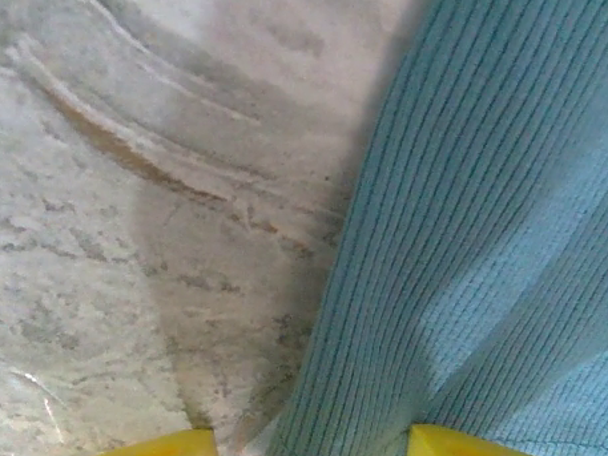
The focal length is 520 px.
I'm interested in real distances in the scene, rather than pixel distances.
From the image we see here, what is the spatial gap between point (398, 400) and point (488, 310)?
0.068 feet

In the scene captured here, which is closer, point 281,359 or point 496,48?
point 496,48

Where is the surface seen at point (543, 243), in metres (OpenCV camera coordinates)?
(0.035, 0.002, 0.077)

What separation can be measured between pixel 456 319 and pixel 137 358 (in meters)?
0.049

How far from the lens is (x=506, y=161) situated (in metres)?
0.069

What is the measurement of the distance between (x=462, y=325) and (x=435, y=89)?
0.037 meters

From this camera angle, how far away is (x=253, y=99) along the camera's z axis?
0.062 metres

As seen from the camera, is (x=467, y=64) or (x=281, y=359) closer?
(x=467, y=64)

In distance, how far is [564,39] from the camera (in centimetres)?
6.3

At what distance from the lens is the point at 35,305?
0.068 metres

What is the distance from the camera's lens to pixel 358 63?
0.062m

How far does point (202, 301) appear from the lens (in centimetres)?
7.4

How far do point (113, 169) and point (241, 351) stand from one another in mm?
34

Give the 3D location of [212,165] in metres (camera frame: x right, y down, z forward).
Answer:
(-0.011, -0.008, 0.064)

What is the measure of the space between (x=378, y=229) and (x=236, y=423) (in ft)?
0.141

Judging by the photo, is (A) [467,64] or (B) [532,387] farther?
(B) [532,387]

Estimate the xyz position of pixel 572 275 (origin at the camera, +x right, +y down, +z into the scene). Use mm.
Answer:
(42, 8, 82)

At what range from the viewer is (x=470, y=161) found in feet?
0.224

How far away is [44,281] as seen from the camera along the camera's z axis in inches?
2.62

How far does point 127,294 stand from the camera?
70 millimetres
